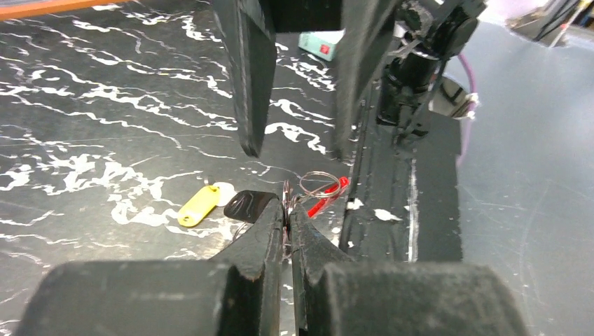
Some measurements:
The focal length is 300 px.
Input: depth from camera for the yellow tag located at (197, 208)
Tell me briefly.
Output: The camera sees the yellow tag located at (197, 208) at a depth of 294 millimeters.
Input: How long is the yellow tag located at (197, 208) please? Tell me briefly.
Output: End to end, the yellow tag located at (197, 208) spans about 50 millimeters.
